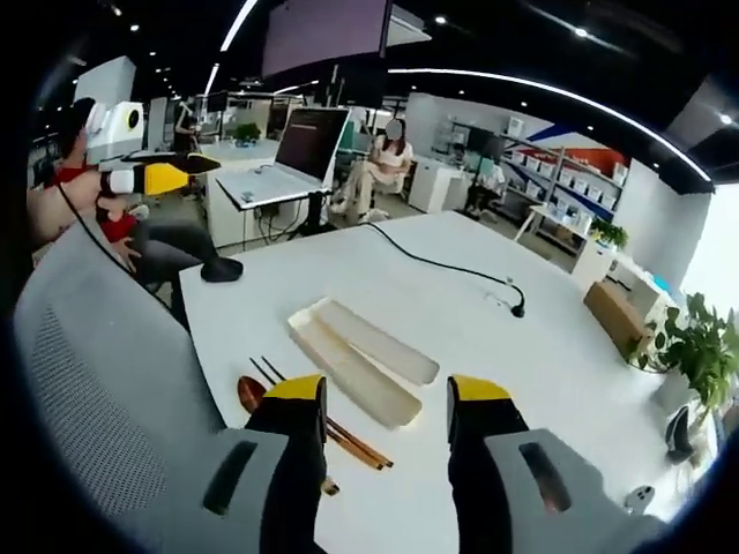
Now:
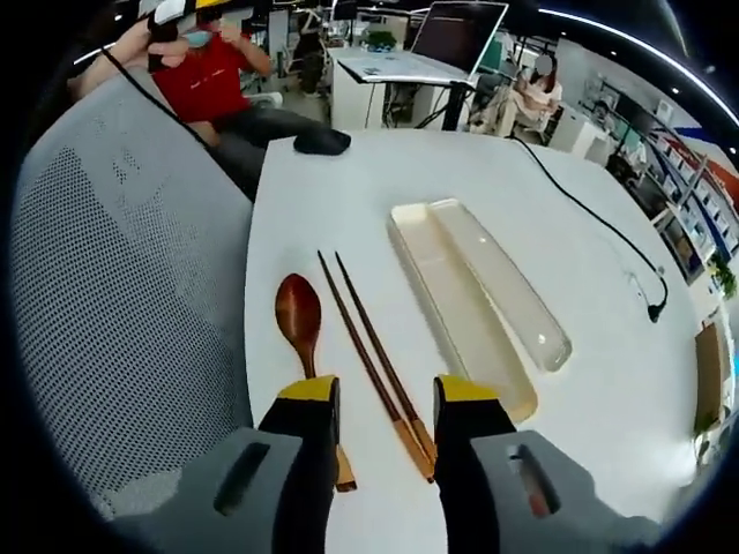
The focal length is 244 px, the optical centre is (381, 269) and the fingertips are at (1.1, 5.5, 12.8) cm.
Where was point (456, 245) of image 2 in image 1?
[335, 330]
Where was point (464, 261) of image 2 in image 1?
[343, 340]
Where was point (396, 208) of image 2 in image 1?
[290, 318]
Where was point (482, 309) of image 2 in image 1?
[367, 367]
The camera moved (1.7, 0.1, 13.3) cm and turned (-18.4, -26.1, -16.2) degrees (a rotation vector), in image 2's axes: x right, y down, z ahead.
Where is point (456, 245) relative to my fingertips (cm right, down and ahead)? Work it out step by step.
Match in image 1: (335, 330)
Lens distortion: too large to triangulate
Depth by eye ≈ 24.7 cm
Right of the camera ≈ 7.8 cm
Down from the camera ≈ -2.5 cm
From the fingertips = (right, down, depth) - fingertips = (7.8, -2.5, 24.7) - (1.1, 5.5, 12.8) = (6.7, -8.0, 11.9) cm
Would the fingertips close on that exact spot? no
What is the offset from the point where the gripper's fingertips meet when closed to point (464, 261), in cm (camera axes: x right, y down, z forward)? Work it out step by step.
Match in image 1: (343, 340)
Lens distortion: too large to triangulate
Depth by eye ≈ 23.8 cm
Right of the camera ≈ 8.4 cm
Down from the camera ≈ -0.8 cm
From the fingertips = (right, down, depth) - fingertips = (8.4, -0.8, 23.8) - (1.1, 5.5, 12.8) = (7.3, -6.3, 11.0) cm
Would the fingertips close on that exact spot? no
